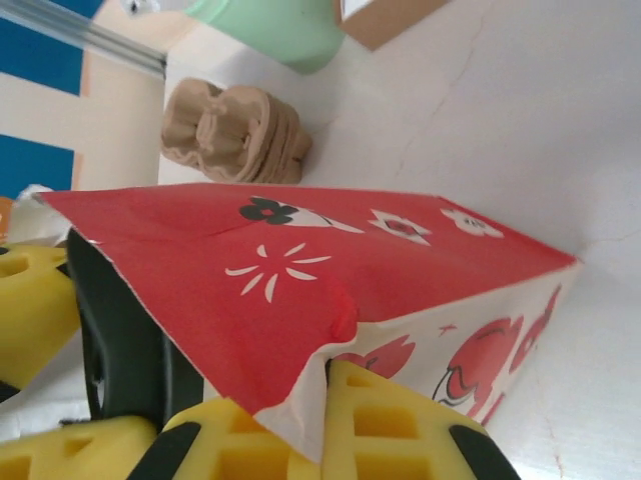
Question: In this picture, how far from the camera is the point at column 540, row 410 in centimeters? Reply in plain English.
Answer: Depth: 26.9 centimeters.

Question: Guess how far the point at column 549, row 334 is from the lens. Report lengths in centimeters. Reply in plain English.
Answer: Estimated at 26.9 centimeters.

Question: Find out if the point at column 296, row 346 is farther than 10 centimeters from the camera
Answer yes or no.
Answer: No.

Question: Guess how far the point at column 102, row 414 is from the lens. Report lengths in centimeters. Reply in plain English.
Answer: Depth: 9.9 centimeters.

